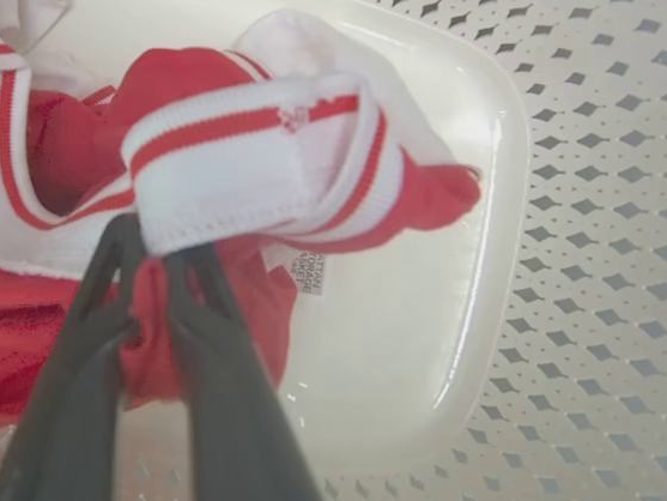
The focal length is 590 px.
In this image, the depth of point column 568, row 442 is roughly 0.252 m.
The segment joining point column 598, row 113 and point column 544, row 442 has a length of 0.127 m.
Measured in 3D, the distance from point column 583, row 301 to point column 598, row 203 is 0.038 m.
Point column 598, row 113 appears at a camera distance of 0.255 m.
